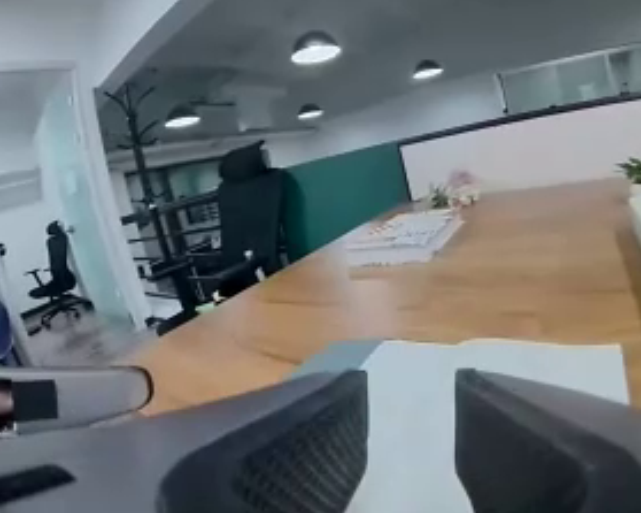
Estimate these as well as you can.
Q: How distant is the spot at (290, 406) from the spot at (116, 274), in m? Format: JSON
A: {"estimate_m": 3.369}
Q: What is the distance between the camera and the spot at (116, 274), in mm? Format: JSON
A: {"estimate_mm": 2958}
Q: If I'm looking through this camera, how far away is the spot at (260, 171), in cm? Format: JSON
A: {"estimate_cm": 159.6}
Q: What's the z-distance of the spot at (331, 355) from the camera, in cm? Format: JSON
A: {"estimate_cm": 37.3}
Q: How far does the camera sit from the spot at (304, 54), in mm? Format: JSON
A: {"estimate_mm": 3037}
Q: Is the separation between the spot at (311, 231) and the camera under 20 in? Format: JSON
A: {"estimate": false}
